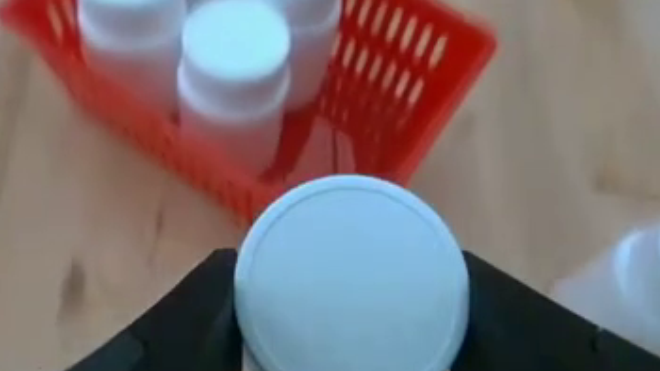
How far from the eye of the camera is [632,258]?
20.2cm

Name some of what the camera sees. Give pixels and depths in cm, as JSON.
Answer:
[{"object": "held pill bottle", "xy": [349, 296], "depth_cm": 9.1}]

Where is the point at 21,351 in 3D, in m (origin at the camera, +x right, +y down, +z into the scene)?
(-0.107, 0.058, 0.206)

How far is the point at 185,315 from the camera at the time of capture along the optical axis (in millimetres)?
78

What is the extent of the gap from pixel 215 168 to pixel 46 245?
3.19 inches

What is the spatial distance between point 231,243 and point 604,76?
0.208m

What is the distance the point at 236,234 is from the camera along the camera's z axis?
241 millimetres

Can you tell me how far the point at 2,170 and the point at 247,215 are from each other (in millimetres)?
101

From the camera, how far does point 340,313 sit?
0.297ft

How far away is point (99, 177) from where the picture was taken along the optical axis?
0.242 metres

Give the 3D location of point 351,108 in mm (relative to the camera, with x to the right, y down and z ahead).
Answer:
(9, -35, 275)

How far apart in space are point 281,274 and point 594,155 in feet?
0.783

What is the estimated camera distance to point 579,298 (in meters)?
0.227

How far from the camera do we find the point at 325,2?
0.705 ft

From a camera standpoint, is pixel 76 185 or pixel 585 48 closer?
pixel 76 185

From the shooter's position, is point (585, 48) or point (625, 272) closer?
point (625, 272)

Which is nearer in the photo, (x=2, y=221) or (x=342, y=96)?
(x=2, y=221)

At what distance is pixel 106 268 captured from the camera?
0.738ft
